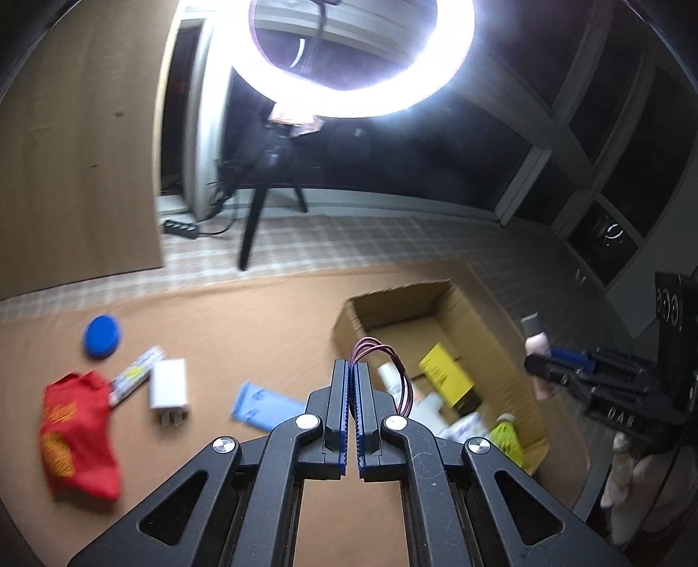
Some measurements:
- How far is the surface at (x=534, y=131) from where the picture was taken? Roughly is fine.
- The depth is 51 cm.
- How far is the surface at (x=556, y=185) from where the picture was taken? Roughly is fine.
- The depth is 82 cm.
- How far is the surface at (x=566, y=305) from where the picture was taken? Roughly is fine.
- The depth is 60 cm.
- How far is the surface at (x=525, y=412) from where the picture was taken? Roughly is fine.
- The depth is 25 cm.
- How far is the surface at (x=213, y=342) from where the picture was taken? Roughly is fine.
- The depth is 26 cm.
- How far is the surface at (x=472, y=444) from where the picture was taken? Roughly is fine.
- The depth is 6 cm.
